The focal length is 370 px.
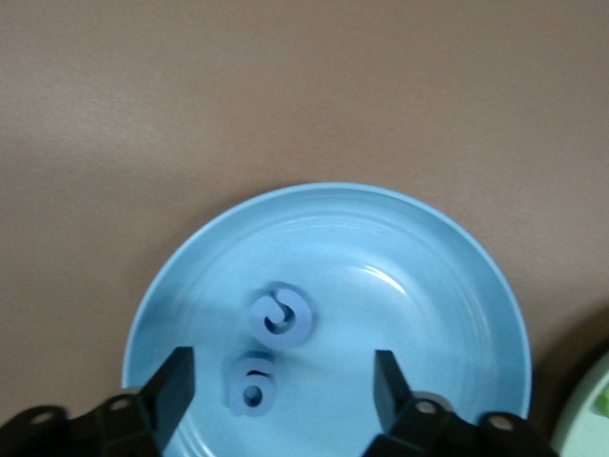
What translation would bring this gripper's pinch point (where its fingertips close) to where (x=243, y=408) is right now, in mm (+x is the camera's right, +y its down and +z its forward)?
(-24, 31, 30)

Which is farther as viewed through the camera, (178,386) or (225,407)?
(225,407)

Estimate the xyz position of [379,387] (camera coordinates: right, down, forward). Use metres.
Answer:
(0.028, 0.060, 0.142)

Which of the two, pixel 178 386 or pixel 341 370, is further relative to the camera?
pixel 341 370

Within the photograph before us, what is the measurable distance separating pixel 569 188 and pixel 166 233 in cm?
21.5

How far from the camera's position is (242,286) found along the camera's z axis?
19.4 cm

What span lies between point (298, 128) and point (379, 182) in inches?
2.02

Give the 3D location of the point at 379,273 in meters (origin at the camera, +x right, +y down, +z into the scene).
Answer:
(0.037, 0.021, 0.193)

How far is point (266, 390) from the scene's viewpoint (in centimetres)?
19.4

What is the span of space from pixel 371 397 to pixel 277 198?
12.0cm

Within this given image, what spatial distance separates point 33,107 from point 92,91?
37 mm

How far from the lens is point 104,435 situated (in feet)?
0.302

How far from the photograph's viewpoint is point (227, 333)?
196 mm

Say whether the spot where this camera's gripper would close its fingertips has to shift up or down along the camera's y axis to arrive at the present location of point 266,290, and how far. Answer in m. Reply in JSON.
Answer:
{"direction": "up", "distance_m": 0.032}

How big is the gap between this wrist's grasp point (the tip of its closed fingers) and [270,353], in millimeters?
38

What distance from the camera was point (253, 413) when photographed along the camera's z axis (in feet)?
0.637

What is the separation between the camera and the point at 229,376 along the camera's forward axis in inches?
7.79

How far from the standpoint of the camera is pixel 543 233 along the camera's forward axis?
0.188 metres

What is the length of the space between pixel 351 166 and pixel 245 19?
9.4cm

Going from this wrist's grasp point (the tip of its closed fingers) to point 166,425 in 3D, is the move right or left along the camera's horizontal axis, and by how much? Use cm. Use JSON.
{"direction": "left", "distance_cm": 3.8}

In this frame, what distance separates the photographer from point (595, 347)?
0.192m

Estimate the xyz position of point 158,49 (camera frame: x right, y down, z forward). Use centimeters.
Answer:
(-8.1, -9.9, 19.8)

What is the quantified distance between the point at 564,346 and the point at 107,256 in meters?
0.259

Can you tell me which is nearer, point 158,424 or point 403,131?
point 158,424

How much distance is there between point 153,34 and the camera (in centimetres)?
19.7
